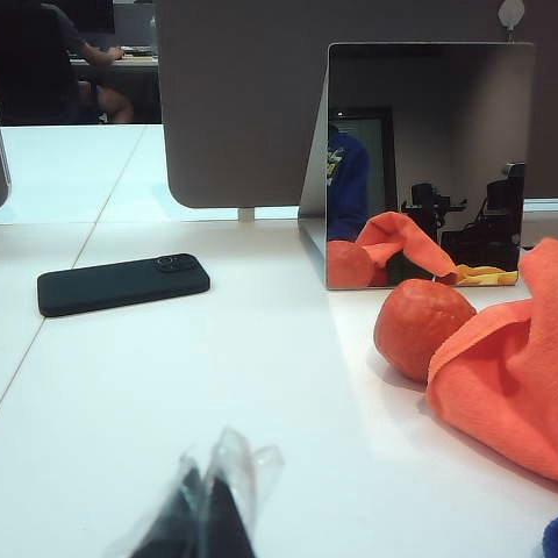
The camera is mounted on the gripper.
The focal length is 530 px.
> Scanning this image right to left, as in Arabic, would you reach the orange microfibre rag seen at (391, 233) before or after the centre?
before
> To drag the orange microfibre rag toward the centre of the photo, which way should it be pulled, left or right?
left
> To put the orange ball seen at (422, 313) dead centre, is aiming the camera a bit more to the right the correct fix?
yes
> Imagine wiping the image blank with a sideways stroke beginning at the left border. Does the orange ball vanish ahead of the centre point?
no
